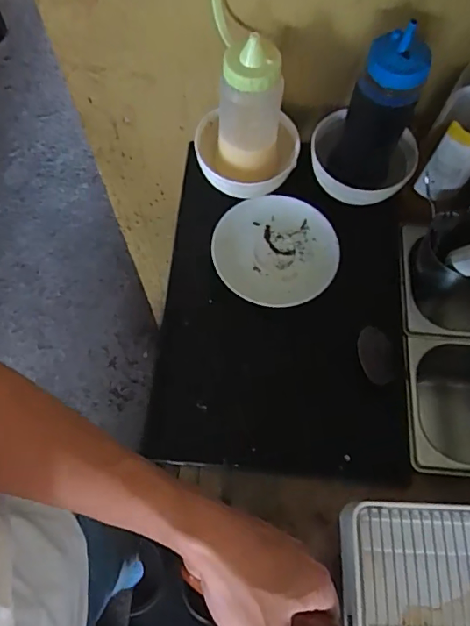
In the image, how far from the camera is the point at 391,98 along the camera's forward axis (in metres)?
0.49

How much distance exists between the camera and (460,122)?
0.53 m

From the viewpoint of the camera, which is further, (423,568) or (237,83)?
(237,83)

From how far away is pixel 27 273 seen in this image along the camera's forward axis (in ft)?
4.59

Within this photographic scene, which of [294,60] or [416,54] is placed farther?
[294,60]

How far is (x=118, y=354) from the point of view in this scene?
4.400ft

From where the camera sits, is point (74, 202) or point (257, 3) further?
point (74, 202)

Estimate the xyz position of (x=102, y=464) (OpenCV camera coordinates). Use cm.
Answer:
(-8.0, 9.1, 29.4)

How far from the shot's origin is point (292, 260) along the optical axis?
23.70 inches

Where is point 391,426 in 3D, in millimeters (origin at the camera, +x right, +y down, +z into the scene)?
(169, 123, 529)

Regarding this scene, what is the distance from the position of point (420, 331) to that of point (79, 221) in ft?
3.92

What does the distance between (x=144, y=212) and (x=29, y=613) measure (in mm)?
652

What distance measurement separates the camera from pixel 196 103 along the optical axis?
63.3 centimetres

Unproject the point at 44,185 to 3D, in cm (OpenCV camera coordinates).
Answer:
(-59.6, -39.8, 153.1)

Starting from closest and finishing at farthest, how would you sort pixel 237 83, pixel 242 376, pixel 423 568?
pixel 423 568 → pixel 237 83 → pixel 242 376

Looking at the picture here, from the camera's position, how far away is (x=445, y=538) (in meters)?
0.45

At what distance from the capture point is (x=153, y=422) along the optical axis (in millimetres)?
517

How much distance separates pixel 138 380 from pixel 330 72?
0.95 metres

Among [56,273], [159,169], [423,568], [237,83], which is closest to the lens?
[423,568]

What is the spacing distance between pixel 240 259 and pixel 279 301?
0.234 feet

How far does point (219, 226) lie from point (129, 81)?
0.687 feet

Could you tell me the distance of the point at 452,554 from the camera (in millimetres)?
445

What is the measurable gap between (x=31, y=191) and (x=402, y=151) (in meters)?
1.25
